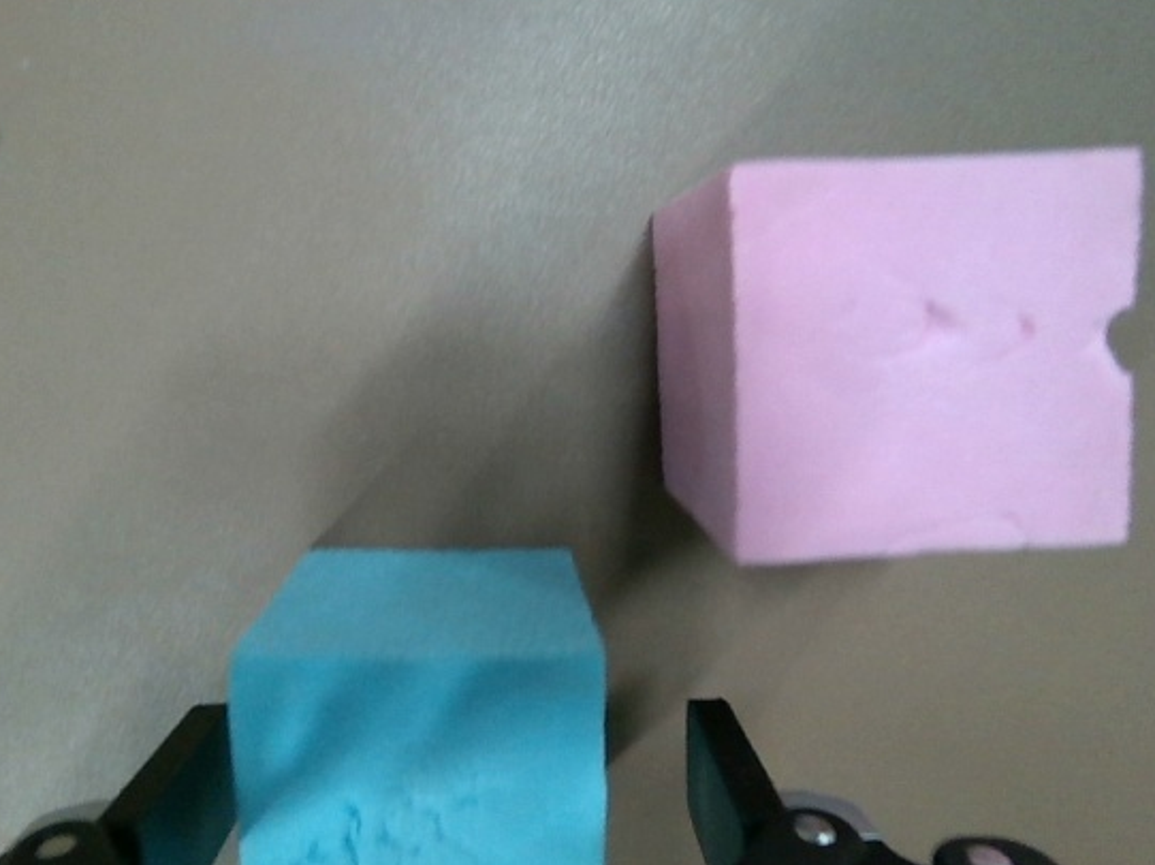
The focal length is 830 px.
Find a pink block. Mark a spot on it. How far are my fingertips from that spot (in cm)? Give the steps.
Where the fingertips would meet: at (463, 716), depth ≈ 16.4 cm
Pink block: at (893, 381), depth ≈ 12.2 cm
Ahead = object depth - fingertip depth = 12.2 - 16.4 = -4.2 cm
Right of the fingertips ≈ 6.6 cm
Down from the fingertips ≈ -6.5 cm
Total distance = √(ahead² + right² + down²) = √((-4.2)² + 6.6² + (-6.5)²) = 10.2 cm
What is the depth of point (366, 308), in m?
0.173
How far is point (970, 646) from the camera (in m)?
0.186
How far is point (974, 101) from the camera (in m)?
0.170
